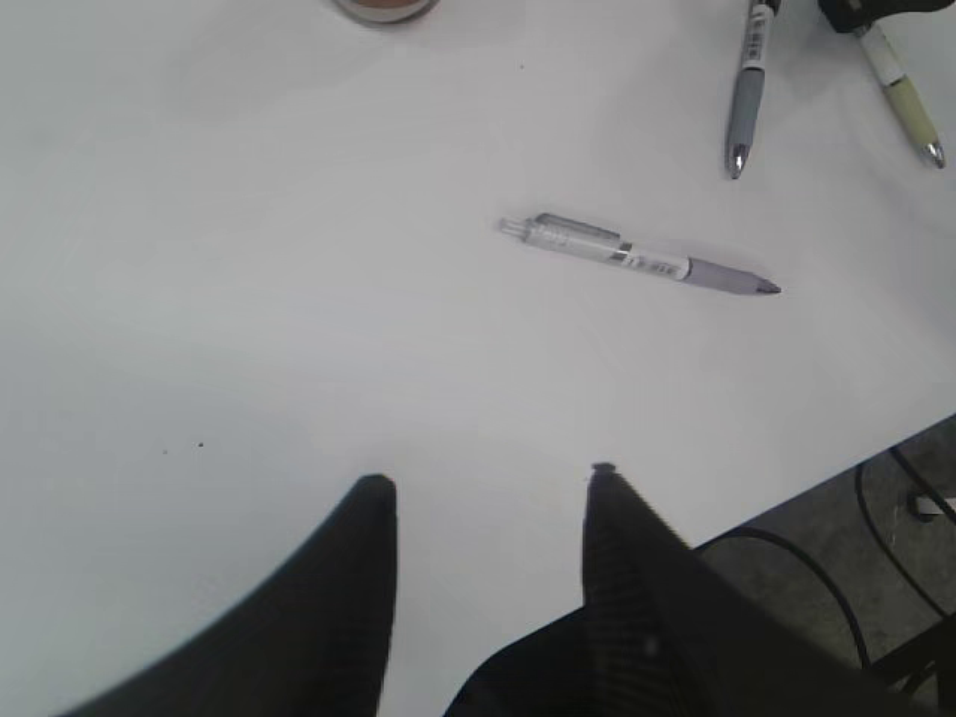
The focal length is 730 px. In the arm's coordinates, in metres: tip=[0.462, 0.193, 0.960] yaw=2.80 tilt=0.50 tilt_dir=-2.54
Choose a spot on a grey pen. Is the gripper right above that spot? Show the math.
Grey pen: at (553, 232)
Where the gripper would land: (341, 421)
Offset right in the picture ~ 0.091 m
Offset up in the picture ~ 0.084 m
Picture right, in the arm's axes = (cos(yaw), sin(yaw)) = (cos(2.80), sin(2.80)) = (-0.942, 0.335)
Picture up, in the arm's axes = (-sin(yaw), cos(yaw)) = (-0.335, -0.942)
Move = offset right * picture right + offset up * picture up = 0.091 * (-0.942, 0.335) + 0.084 * (-0.335, -0.942) = (-0.114, -0.049) m
Goal = tip + move = (0.462, 0.193) + (-0.114, -0.049) = (0.348, 0.144) m
Length of the move = sqrt((-0.114)**2 + (-0.049)**2) = 0.124 m
Lined up (within 0.02 m)? 0.124 >= 0.02, so no
